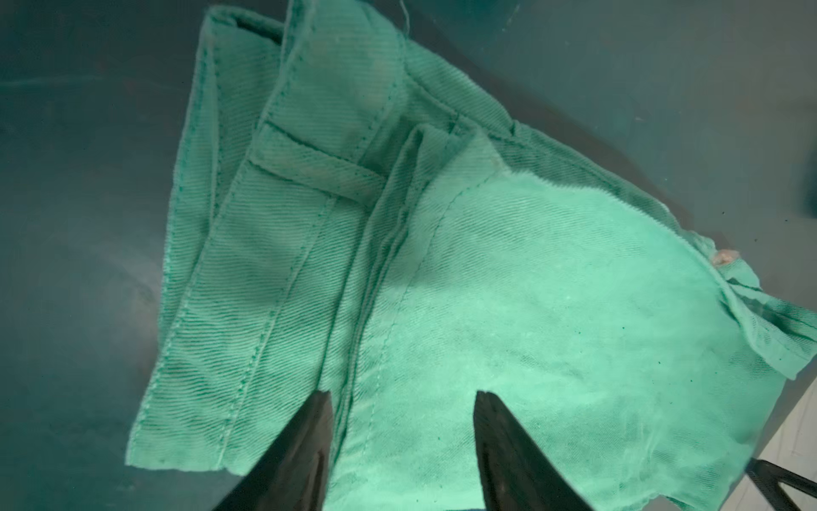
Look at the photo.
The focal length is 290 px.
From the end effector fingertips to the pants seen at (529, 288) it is 9 centimetres.
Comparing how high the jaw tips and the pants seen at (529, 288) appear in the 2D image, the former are lower.
